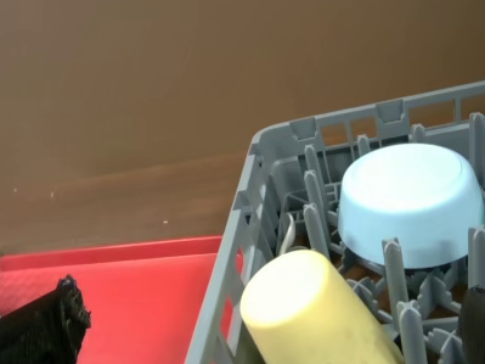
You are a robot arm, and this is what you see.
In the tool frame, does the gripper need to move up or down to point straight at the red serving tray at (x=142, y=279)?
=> down
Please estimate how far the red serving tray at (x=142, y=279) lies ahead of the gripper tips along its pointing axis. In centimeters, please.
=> 26.0 cm
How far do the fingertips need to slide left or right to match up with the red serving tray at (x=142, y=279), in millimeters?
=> left: 142 mm
